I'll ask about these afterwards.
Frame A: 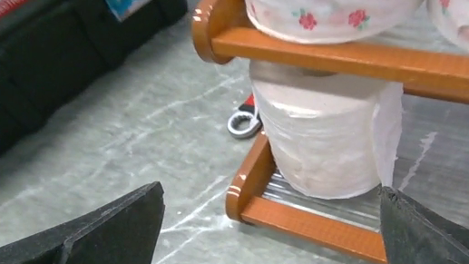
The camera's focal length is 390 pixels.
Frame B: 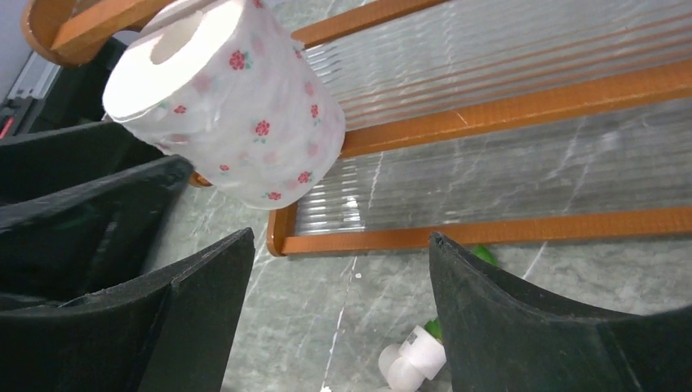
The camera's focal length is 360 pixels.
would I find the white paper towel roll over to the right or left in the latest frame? left
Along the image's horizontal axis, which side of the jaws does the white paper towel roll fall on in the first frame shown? right
